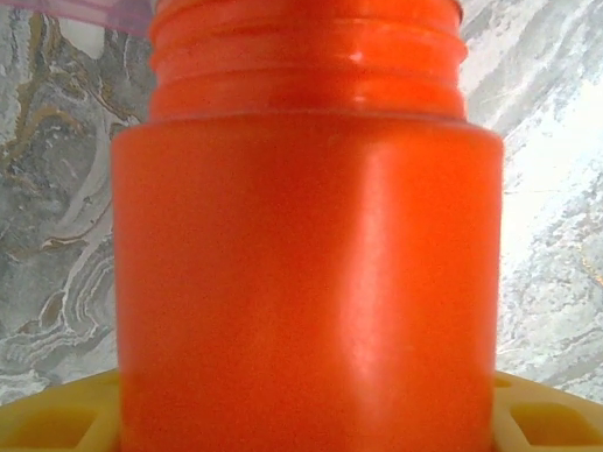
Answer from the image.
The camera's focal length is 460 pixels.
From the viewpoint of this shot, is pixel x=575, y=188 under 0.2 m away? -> yes
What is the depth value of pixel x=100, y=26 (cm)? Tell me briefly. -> The depth of pixel x=100, y=26 is 11.5 cm.
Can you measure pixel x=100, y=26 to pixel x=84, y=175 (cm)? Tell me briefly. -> The direct distance between pixel x=100, y=26 and pixel x=84, y=175 works out to 4.2 cm.
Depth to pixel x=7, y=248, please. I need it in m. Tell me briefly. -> Along the camera's viewing axis, pixel x=7, y=248 is 0.143 m out.
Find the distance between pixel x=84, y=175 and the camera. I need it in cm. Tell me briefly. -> Pixel x=84, y=175 appears at a camera distance of 13.1 cm.
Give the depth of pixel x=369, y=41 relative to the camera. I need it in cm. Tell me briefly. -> The distance between the lens and pixel x=369, y=41 is 5.5 cm.
